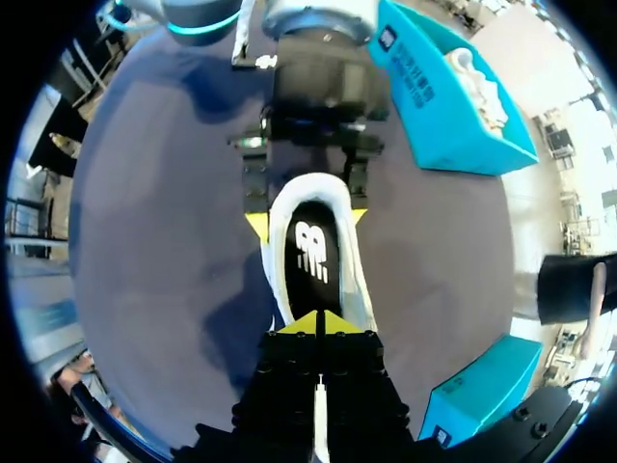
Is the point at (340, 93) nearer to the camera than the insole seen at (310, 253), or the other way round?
the point at (340, 93)
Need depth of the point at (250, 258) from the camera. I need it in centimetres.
21.9 cm
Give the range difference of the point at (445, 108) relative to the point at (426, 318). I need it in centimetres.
-7.8 cm
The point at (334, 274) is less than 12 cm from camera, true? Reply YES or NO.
NO
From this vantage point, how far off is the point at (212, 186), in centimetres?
21.4 cm
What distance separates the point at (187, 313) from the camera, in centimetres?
19.5 cm
